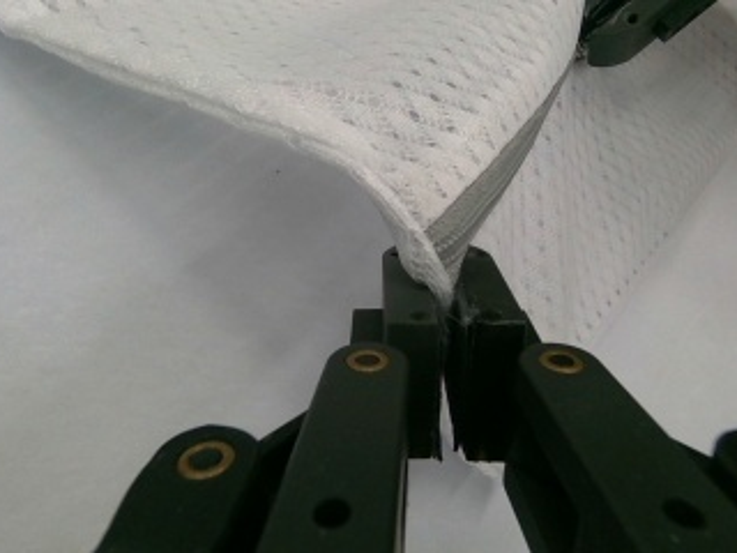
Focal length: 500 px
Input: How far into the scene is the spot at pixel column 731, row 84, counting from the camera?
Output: 9.3 inches.
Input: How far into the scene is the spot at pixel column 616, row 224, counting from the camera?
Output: 7.0 inches.
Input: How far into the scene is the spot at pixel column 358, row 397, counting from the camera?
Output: 2.6 inches.
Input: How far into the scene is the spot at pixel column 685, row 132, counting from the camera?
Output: 8.3 inches.
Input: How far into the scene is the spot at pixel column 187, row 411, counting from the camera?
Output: 4.5 inches.
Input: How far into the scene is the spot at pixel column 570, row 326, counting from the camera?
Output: 6.2 inches.
